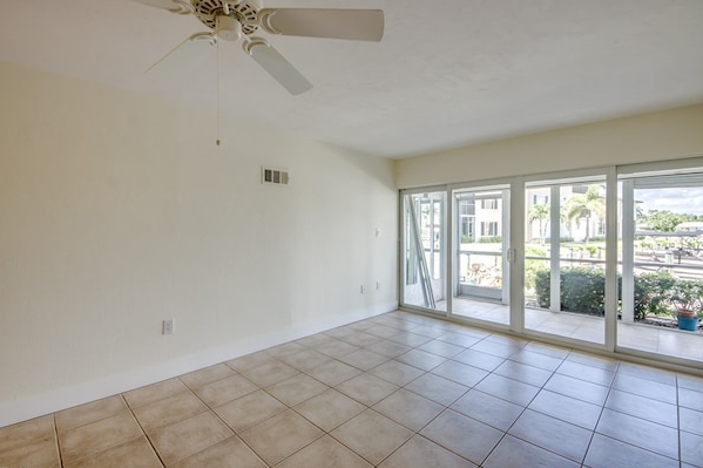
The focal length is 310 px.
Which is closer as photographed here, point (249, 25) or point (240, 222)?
point (249, 25)

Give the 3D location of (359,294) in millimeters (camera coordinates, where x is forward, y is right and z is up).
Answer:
(4834, 127, -948)

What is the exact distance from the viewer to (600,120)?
3421 millimetres

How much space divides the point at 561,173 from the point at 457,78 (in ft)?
7.17

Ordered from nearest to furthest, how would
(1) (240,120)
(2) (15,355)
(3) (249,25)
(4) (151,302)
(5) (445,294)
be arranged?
1. (3) (249,25)
2. (2) (15,355)
3. (4) (151,302)
4. (1) (240,120)
5. (5) (445,294)

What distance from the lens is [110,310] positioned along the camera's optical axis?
2.65m

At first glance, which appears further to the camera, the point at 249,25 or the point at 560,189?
the point at 560,189

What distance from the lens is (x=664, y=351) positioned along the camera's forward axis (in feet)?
10.8

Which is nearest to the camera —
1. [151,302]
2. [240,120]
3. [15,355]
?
[15,355]

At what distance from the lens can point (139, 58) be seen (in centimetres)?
223

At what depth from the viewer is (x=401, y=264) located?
218 inches

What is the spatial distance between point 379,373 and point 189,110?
321 cm

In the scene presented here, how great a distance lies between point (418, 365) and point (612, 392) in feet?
5.42

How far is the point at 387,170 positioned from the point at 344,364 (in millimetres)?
3271

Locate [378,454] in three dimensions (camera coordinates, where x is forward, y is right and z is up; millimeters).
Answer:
(1963, 171, -1399)

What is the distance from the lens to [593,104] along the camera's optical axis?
3.02 metres

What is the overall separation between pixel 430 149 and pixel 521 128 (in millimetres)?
1305

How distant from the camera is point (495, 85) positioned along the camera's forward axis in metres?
2.62

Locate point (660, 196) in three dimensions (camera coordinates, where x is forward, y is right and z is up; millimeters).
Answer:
(3542, 3477, 422)

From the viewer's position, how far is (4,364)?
2.23 m

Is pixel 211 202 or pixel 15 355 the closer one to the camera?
pixel 15 355

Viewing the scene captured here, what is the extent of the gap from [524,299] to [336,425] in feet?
9.99

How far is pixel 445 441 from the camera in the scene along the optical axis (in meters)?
2.08
